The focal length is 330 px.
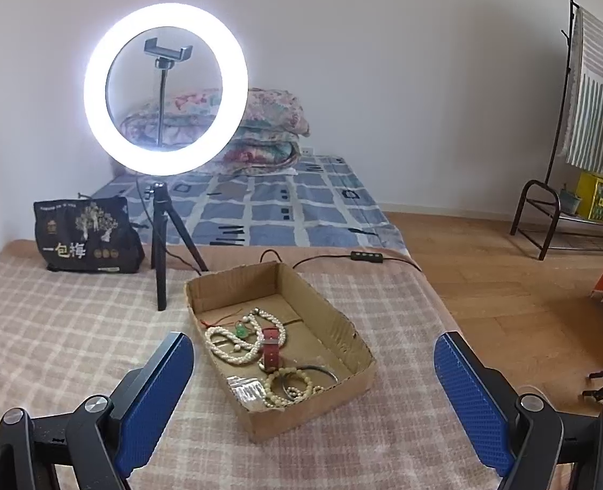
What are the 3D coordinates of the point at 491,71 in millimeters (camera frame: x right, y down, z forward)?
(1072, -996, 1465)

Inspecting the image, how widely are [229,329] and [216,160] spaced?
88.9cm

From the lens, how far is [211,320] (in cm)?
48.1

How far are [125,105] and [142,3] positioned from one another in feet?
1.668

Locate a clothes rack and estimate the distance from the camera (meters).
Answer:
[553,222], 1.363 meters

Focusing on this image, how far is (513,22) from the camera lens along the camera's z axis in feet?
4.270

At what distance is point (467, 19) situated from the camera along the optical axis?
1322mm

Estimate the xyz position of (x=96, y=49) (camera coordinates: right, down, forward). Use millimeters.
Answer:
(-298, -279, 346)

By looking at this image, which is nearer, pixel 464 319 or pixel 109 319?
pixel 109 319

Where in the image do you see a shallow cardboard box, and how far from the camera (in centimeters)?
(350,355), 41.0 centimeters

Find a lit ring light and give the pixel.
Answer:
(166, 89)

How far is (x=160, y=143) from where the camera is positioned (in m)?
0.449

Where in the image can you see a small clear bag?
[248,392]

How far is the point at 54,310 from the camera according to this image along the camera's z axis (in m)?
0.449

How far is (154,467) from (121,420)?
29.5 centimetres

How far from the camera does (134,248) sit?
58.2cm

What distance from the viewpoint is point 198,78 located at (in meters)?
1.455

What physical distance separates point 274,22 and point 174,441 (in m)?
1.680

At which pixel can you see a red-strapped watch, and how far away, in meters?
(271, 346), 0.379 meters

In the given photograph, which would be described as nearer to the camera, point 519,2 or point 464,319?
point 464,319

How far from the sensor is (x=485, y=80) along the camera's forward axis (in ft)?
4.899

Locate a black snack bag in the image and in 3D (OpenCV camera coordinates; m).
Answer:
(87, 239), at (-0.413, -0.010, 0.542)

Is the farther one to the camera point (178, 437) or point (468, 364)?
point (178, 437)
